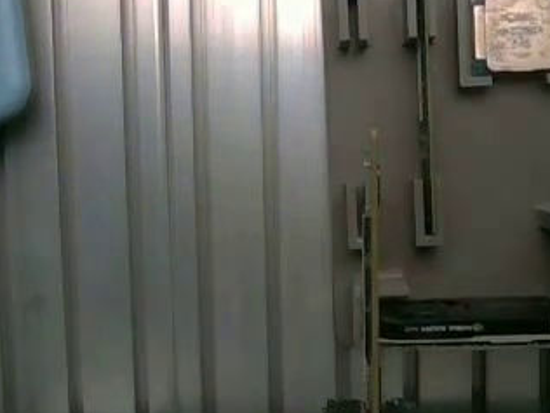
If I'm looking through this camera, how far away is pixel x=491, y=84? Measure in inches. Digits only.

14.1

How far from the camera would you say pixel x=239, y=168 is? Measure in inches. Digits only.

15.6

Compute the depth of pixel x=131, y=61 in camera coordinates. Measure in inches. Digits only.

15.6

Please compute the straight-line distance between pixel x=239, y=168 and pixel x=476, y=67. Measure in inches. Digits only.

5.6

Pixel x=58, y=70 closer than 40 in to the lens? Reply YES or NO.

YES

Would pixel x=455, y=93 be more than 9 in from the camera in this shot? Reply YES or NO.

YES

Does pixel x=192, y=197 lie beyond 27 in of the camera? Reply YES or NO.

NO

